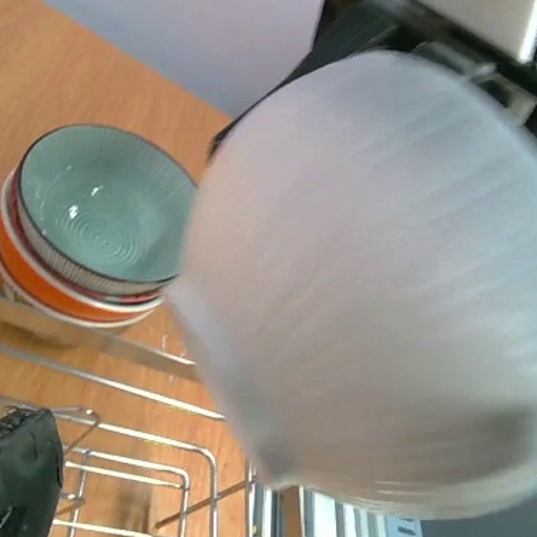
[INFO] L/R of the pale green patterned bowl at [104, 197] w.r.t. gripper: left
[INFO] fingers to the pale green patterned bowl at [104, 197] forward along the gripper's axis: 25 centimeters
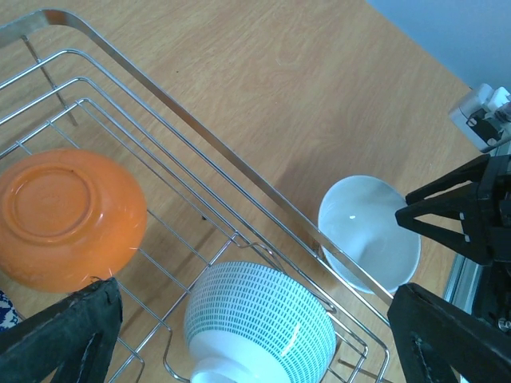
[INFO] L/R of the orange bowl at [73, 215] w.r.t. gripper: left
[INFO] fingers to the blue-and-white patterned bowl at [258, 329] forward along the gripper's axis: 6 centimeters
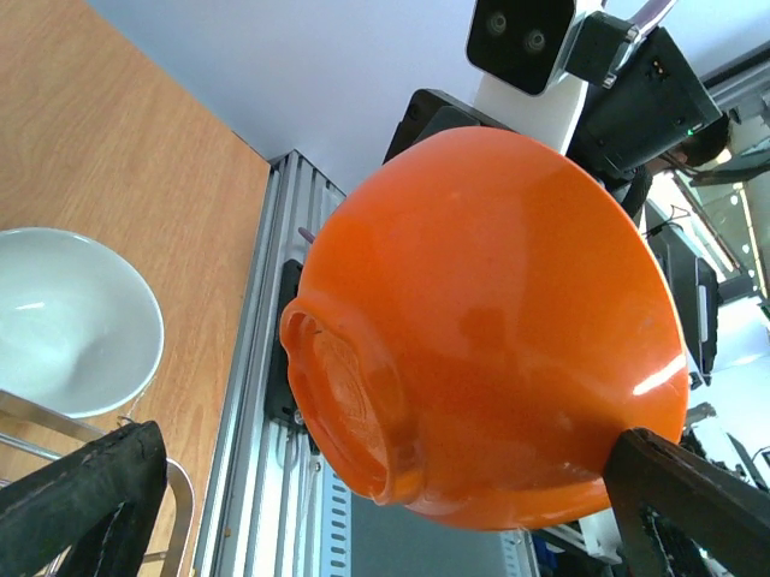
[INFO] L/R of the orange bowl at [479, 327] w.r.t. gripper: right
